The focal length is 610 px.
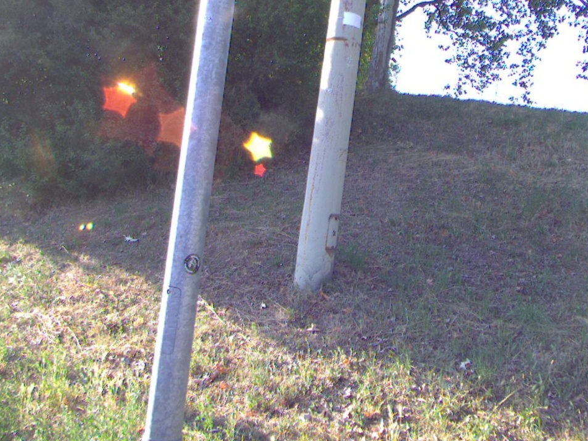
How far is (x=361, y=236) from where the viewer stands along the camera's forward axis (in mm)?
6932

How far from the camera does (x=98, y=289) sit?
618 cm

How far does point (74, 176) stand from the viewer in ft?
28.9

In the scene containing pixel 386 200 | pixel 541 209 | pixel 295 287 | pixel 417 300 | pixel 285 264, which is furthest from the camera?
pixel 386 200

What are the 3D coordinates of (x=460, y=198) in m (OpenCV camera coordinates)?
(2.21, -0.28, 7.95)

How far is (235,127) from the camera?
9.65m

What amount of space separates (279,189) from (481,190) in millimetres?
2898

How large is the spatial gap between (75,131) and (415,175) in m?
4.88

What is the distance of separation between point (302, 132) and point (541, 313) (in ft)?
20.3

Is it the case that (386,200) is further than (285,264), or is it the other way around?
(386,200)

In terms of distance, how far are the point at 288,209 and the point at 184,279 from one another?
1.99 metres

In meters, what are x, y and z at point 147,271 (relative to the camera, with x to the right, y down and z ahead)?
(-1.51, 0.51, 6.54)

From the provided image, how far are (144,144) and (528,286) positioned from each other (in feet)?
20.4

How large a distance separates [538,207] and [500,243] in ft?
3.53

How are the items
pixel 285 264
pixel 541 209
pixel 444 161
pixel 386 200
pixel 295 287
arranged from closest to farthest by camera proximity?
1. pixel 295 287
2. pixel 285 264
3. pixel 541 209
4. pixel 386 200
5. pixel 444 161

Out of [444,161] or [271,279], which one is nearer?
[271,279]

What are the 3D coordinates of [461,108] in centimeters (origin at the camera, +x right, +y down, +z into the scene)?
(352, -225, 1255)

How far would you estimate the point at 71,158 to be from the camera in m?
8.51

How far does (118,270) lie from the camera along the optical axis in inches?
261

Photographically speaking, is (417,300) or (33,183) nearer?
(417,300)

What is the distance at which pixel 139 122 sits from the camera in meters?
9.45

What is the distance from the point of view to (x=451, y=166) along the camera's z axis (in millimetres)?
9272

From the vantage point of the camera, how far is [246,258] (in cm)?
646
